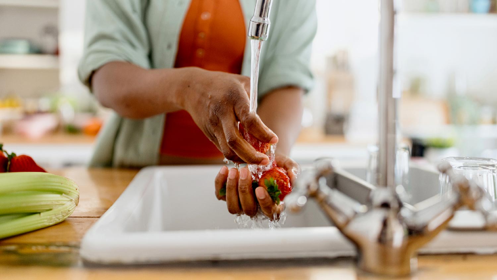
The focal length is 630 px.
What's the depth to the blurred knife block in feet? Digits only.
7.7

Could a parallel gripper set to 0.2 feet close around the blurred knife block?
No

